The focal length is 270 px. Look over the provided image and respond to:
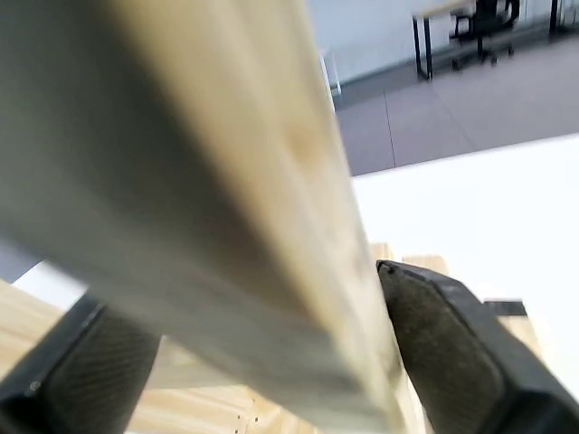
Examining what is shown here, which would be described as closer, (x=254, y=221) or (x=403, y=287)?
(x=254, y=221)

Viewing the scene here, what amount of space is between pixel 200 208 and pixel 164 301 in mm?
27

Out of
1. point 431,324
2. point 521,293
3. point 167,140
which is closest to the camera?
point 167,140

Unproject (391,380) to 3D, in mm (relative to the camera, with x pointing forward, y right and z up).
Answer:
(74, 28, -39)

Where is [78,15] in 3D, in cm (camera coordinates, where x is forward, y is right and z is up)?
(3.4, -2.6, 2.8)

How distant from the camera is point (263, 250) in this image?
4.6cm

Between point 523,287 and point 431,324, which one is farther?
point 523,287

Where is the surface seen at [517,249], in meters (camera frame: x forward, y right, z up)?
(0.234, 0.196, -0.010)

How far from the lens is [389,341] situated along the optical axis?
7.4 centimetres

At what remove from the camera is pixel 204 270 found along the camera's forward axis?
49mm

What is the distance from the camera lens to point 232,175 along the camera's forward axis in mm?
39

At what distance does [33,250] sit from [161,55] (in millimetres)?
41

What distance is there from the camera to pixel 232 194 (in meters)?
0.040

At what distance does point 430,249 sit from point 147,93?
0.941 feet

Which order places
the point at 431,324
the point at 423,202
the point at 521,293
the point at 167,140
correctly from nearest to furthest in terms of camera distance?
the point at 167,140 < the point at 431,324 < the point at 521,293 < the point at 423,202

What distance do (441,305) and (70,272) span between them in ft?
0.256

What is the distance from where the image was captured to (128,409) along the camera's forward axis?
0.069 meters

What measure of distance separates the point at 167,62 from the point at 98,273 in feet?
0.130

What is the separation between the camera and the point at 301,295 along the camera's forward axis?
5.2 centimetres

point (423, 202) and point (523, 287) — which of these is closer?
point (523, 287)

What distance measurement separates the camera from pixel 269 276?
1.94 inches

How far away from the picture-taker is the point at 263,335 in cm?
6.1

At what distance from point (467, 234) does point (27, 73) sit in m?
0.312
